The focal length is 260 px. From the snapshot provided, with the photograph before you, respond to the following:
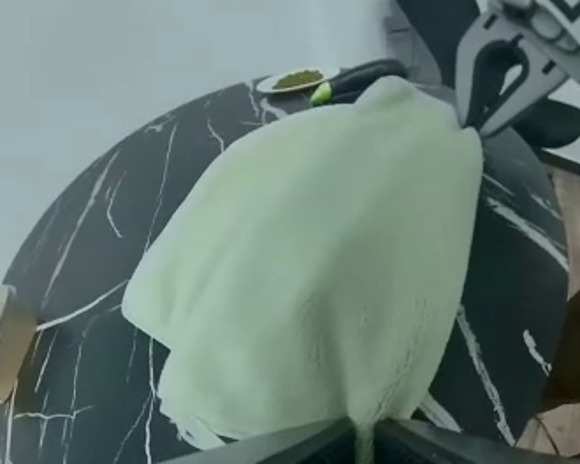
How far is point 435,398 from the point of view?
0.10 m

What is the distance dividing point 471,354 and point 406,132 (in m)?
0.17

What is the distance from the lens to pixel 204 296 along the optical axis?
16.3 centimetres

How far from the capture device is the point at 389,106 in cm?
23.0

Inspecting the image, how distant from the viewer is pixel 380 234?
14.4 centimetres

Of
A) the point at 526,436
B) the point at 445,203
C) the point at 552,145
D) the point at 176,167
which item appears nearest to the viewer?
the point at 445,203

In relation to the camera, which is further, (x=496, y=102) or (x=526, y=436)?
(x=526, y=436)

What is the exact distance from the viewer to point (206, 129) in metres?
0.44

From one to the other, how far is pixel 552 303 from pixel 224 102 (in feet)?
1.93

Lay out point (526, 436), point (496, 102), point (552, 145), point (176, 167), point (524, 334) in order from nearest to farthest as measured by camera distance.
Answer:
point (524, 334), point (496, 102), point (176, 167), point (526, 436), point (552, 145)

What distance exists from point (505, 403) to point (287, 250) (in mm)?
144

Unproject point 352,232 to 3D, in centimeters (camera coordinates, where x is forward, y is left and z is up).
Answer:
(14.8, -3.5, 0.0)

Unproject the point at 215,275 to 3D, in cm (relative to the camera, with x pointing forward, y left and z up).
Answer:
(16.9, 4.7, -2.6)

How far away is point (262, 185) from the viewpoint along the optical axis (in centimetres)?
20.5

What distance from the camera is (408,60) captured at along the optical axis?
122.4 cm

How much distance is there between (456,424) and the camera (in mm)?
83

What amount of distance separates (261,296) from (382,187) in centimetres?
10.0

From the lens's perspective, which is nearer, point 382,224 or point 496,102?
point 382,224

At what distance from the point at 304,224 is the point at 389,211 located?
51 millimetres

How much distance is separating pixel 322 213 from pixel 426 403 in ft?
0.40

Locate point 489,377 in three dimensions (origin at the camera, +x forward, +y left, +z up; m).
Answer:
(0.092, -0.096, -0.069)

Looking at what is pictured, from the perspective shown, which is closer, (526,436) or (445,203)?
(445,203)

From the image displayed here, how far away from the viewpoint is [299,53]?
96.9 cm
